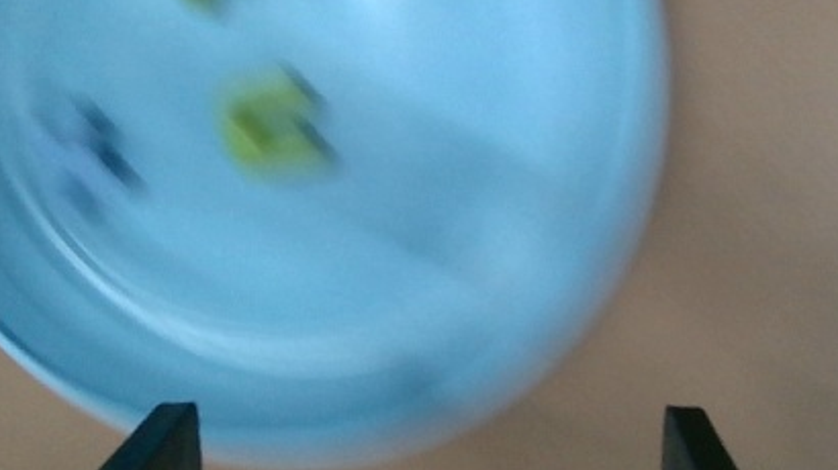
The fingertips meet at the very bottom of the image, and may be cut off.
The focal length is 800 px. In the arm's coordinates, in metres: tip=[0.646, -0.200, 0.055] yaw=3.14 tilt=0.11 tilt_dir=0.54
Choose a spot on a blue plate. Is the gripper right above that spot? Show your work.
Blue plate: pixel (326, 199)
Spot straight below the gripper: (457, 364)
Error right in the picture ≈ -0.037 m
Error up in the picture ≈ 0.042 m
Picture right, in the arm's axes = (cos(yaw), sin(yaw)) = (cos(3.14), sin(3.14)) = (-1.000, 0.002)
Picture up, in the arm's axes = (-sin(yaw), cos(yaw)) = (-0.002, -1.000)
Move = error right × picture right + error up × picture up = -0.037 × (-1.000, 0.002) + 0.042 × (-0.002, -1.000) = (0.037, -0.042) m
Goal = tip + move = (0.646, -0.200) + (0.037, -0.042) = (0.683, -0.242) m
Length of the move = √(0.037² + (-0.042)²) = 0.056 m
Lined up (within 0.02 m)? 0.056 ≥ 0.02, so no
